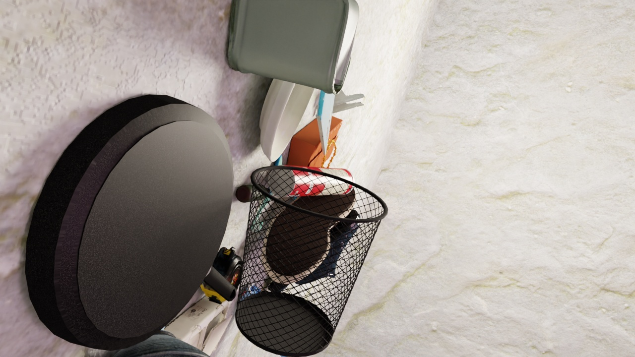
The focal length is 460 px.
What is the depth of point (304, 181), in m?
0.76
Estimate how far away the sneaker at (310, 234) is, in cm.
85.9
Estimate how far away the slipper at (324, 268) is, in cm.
95.8
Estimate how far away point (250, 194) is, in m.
0.67
